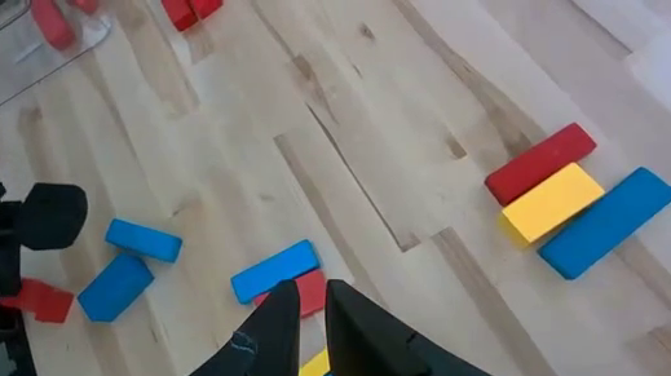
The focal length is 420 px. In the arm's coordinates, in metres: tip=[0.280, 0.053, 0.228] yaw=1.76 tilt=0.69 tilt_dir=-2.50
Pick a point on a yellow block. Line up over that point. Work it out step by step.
Yellow block: at (564, 194)
Spot straight below the gripper: (396, 325)
Offset right in the picture ≈ 0.120 m
Offset up in the picture ≈ 0.087 m
Picture right, in the arm's axes = (cos(yaw), sin(yaw)) = (cos(1.76), sin(1.76)) = (-0.188, 0.982)
Picture up, in the arm's axes = (-sin(yaw), cos(yaw)) = (-0.982, -0.188)
Move = offset right * picture right + offset up * picture up = 0.120 * (-0.188, 0.982) + 0.087 * (-0.982, -0.188) = (-0.108, 0.101) m
Target = tip + move = (0.280, 0.053) + (-0.108, 0.101) = (0.172, 0.154) m
Length of the move = sqrt((-0.108)^2 + 0.101^2) = 0.148 m
Lined up already (within 0.02 m)? 0.148 >= 0.02, so no
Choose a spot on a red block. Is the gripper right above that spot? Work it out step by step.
Red block: at (570, 144)
Spot straight below the gripper: (396, 325)
Offset right in the picture ≈ 0.135 m
Offset up in the picture ≈ 0.130 m
Picture right, in the arm's axes = (cos(yaw), sin(yaw)) = (cos(1.76), sin(1.76)) = (-0.188, 0.982)
Picture up, in the arm's axes = (-sin(yaw), cos(yaw)) = (-0.982, -0.188)
Move = offset right * picture right + offset up * picture up = 0.135 * (-0.188, 0.982) + 0.130 * (-0.982, -0.188) = (-0.153, 0.108) m
Target = tip + move = (0.280, 0.053) + (-0.153, 0.108) = (0.127, 0.161) m
Length of the move = sqrt((-0.153)^2 + 0.108^2) = 0.187 m
Lined up (within 0.02 m)? 0.187 >= 0.02, so no
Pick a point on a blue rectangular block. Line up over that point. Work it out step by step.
Blue rectangular block: at (122, 282)
Spot straight below the gripper: (396, 325)
Offset right in the picture ≈ -0.236 m
Offset up in the picture ≈ 0.037 m
Picture right, in the arm's axes = (cos(yaw), sin(yaw)) = (cos(1.76), sin(1.76)) = (-0.188, 0.982)
Picture up, in the arm's axes = (-sin(yaw), cos(yaw)) = (-0.982, -0.188)
Move = offset right * picture right + offset up * picture up = -0.236 * (-0.188, 0.982) + 0.037 * (-0.982, -0.188) = (0.008, -0.239) m
Target = tip + move = (0.280, 0.053) + (0.008, -0.239) = (0.288, -0.186) m
Length of the move = sqrt(0.008^2 + (-0.239)^2) = 0.239 m
Lined up already (within 0.02 m)? 0.239 >= 0.02, so no
